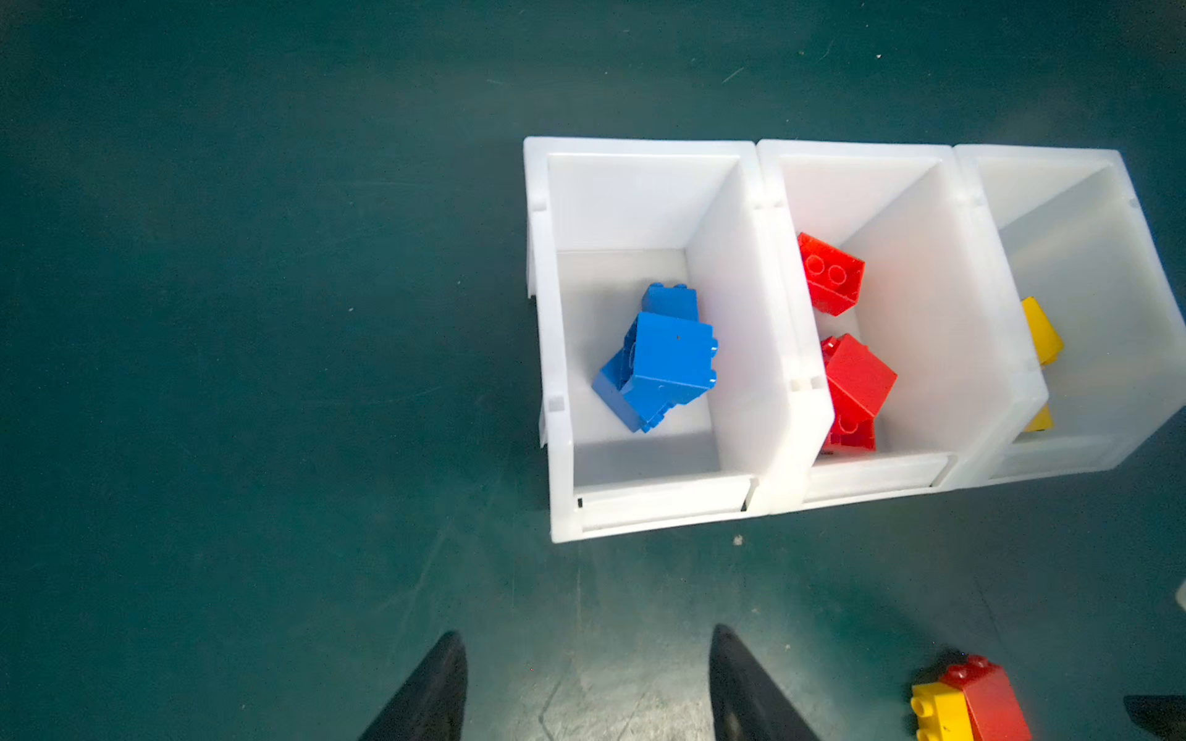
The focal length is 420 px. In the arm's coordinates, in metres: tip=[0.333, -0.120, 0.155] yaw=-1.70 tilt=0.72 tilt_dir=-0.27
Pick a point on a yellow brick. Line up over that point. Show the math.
Yellow brick: at (936, 703)
Where the gripper would land: (548, 554)
Offset right in the picture ≈ 0.221 m
Offset up in the picture ≈ -0.076 m
Picture right, in the arm's axes = (cos(yaw), sin(yaw)) = (cos(-1.70), sin(-1.70)) = (-0.129, -0.992)
Picture up, in the arm's axes = (-sin(yaw), cos(yaw)) = (0.992, -0.129)
Move = offset right × picture right + offset up × picture up = 0.221 × (-0.129, -0.992) + (-0.076) × (0.992, -0.129) = (-0.104, -0.209) m
Target = tip + move = (0.333, -0.120) + (-0.104, -0.209) = (0.229, -0.329) m
Distance to move = √((-0.104)² + (-0.209)²) = 0.233 m
Already lined up (within 0.02 m)? 0.233 ≥ 0.02, so no
